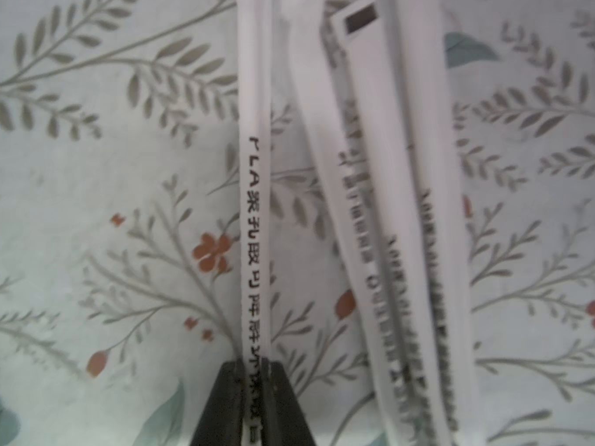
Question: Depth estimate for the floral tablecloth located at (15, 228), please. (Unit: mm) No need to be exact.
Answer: The floral tablecloth located at (15, 228) sits about 83mm away.

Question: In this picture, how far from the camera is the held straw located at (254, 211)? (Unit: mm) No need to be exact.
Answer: The held straw located at (254, 211) sits about 97mm away.

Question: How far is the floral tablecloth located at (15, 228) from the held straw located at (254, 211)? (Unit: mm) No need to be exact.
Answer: Close to 79mm.

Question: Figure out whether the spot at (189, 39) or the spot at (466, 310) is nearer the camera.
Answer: Pretty sure it's the spot at (189, 39).

